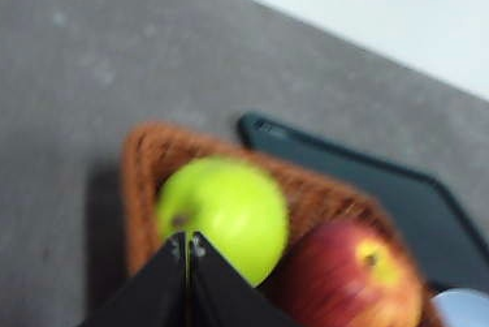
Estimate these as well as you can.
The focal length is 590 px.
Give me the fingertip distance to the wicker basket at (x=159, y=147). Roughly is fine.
I'd put it at 22 cm.
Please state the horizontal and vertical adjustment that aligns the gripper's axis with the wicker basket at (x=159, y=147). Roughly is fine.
Shift 2 cm left and 6 cm down.
